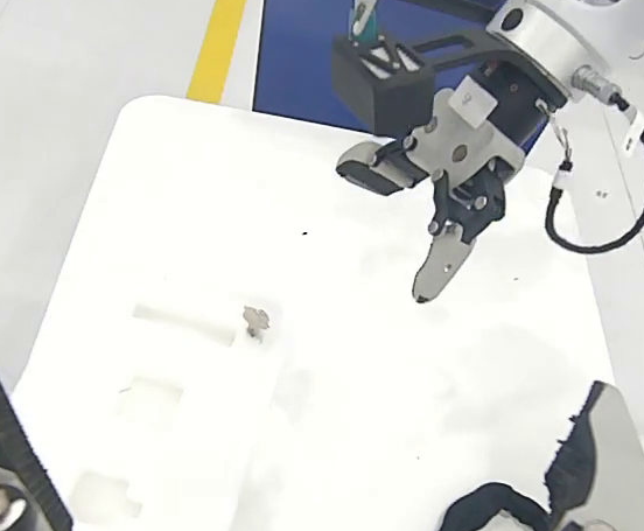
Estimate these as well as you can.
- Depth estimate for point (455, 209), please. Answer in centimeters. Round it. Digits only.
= 38
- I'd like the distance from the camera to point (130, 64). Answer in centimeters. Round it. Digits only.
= 173
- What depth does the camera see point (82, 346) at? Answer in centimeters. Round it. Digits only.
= 47
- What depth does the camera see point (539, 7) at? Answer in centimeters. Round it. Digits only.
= 34
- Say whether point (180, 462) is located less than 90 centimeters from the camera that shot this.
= yes
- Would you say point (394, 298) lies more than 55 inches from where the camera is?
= no
